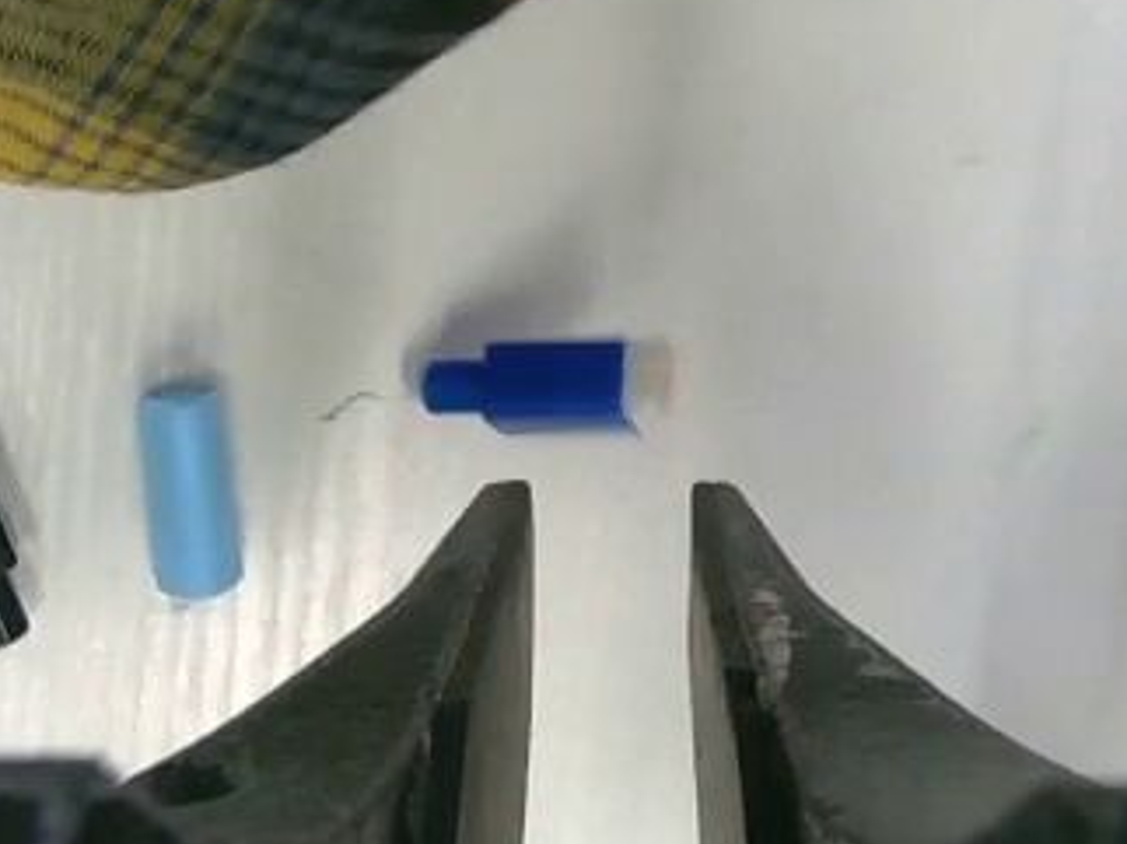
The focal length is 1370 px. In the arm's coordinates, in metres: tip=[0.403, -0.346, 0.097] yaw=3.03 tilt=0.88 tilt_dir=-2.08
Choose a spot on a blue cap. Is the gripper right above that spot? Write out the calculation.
Blue cap: pixel (194, 516)
Going straight down, the gripper lands at: (407, 418)
Gap right in the picture: about -0.034 m
Gap up in the picture: about -0.011 m
Picture right, in the arm's axes = (cos(yaw), sin(yaw)) = (cos(3.03), sin(3.03)) = (-0.994, 0.111)
Picture up, in the arm's axes = (-sin(yaw), cos(yaw)) = (-0.111, -0.994)
Move = gap right * picture right + gap up * picture up = -0.034 * (-0.994, 0.111) + (-0.011) * (-0.111, -0.994) = (0.035, 0.007) m
New position = tip + move = (0.403, -0.346) + (0.035, 0.007) = (0.438, -0.339) m
Distance to move = sqrt(0.035^2 + 0.007^2) = 0.036 m
Lined up (within 0.02 m)? 0.036 >= 0.02, so no
